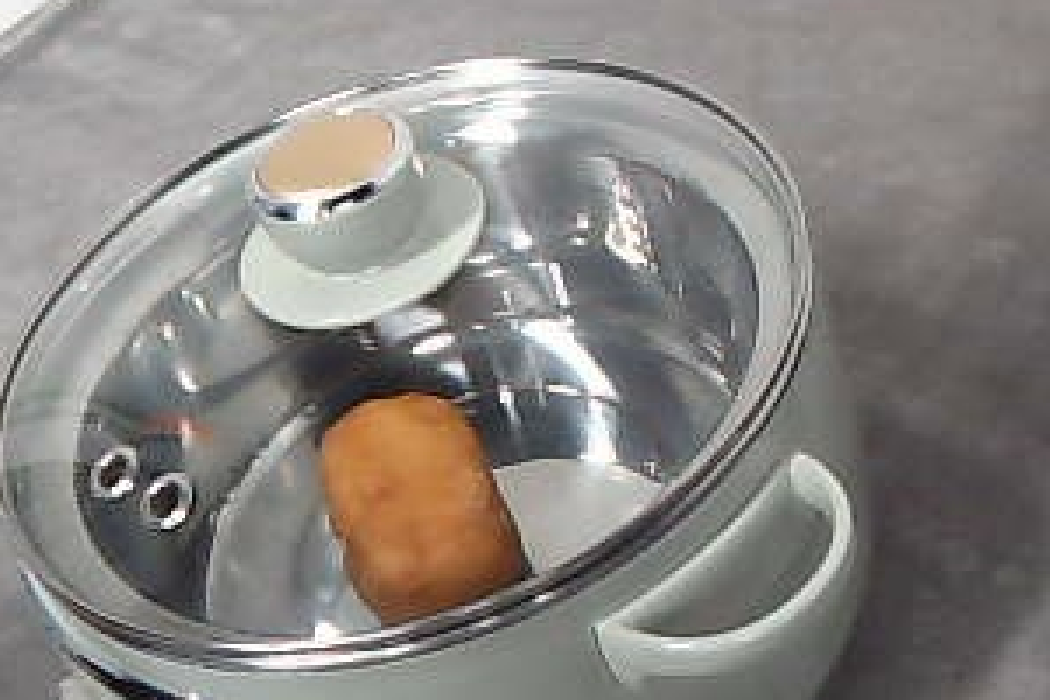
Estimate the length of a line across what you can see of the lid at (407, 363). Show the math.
True span ≈ 23.7 cm
Edges: (25, 555), (786, 175)
Span in the image = √((786 - 25)² + (555 - 175)²) = 851 px
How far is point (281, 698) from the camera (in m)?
0.386
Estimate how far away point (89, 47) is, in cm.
90.2
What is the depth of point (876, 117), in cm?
68.5
